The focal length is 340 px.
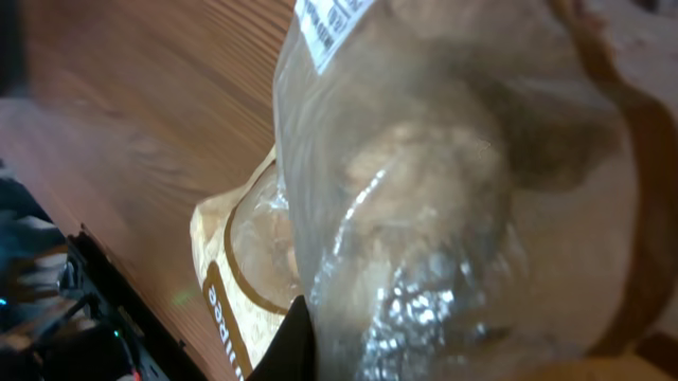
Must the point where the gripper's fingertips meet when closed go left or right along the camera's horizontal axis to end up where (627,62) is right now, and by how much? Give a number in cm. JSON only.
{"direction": "right", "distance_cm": 9.5}

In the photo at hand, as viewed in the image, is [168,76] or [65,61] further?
[65,61]

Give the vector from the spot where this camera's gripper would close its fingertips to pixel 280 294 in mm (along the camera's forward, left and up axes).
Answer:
(49, 23, -9)

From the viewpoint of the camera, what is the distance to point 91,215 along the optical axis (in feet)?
1.337

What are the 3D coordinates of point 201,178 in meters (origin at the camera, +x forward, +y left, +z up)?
(0.260, 0.102, 0.008)

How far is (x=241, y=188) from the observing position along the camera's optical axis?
0.230 m

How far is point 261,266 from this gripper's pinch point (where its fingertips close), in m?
0.062

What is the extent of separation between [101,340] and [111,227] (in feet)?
0.388

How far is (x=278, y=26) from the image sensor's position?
18.5 centimetres

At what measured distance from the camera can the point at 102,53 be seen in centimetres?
29.4

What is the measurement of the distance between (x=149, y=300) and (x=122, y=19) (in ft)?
0.926

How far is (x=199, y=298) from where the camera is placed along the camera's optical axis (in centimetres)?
31.3

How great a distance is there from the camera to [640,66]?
0.359 ft

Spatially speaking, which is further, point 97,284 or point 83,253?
point 83,253

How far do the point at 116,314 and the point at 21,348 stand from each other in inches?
2.98

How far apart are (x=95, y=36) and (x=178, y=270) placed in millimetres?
218

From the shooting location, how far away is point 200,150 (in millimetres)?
252

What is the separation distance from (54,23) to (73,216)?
238 mm

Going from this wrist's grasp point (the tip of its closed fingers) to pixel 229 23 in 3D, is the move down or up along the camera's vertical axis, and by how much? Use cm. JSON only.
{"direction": "up", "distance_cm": 13.3}

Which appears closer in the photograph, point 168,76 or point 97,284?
point 168,76

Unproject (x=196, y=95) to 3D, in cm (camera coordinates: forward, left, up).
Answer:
(23.7, 9.7, 6.5)

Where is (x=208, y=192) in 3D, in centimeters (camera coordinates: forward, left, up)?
(26.1, 9.7, -0.2)

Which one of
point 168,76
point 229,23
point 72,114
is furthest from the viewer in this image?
point 72,114

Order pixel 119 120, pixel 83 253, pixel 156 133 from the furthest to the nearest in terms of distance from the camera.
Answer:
pixel 83 253
pixel 119 120
pixel 156 133

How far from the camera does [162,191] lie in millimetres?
298

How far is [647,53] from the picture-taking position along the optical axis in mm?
108

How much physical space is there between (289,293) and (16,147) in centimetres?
58.7
